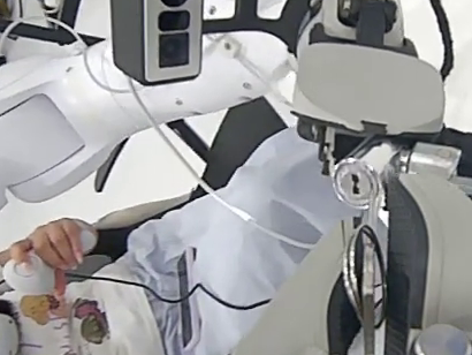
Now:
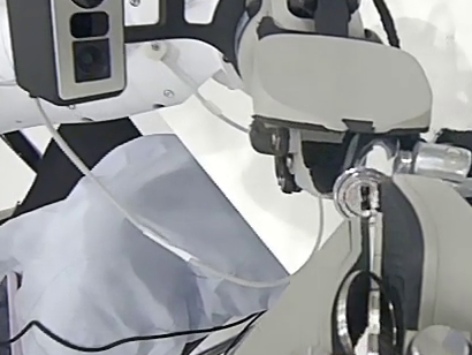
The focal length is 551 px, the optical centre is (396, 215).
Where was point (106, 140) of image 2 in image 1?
[255, 130]
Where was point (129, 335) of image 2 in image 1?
hidden
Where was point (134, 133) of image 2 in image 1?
[280, 124]
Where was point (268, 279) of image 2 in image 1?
hidden
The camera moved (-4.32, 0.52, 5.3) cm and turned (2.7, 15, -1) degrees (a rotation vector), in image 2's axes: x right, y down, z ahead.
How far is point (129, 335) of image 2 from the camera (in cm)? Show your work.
In image 1: hidden, so can't triangulate
Estimated depth ≈ 63.8 cm
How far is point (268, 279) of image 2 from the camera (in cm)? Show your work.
In image 1: hidden, so can't triangulate
Estimated depth ≈ 66.9 cm
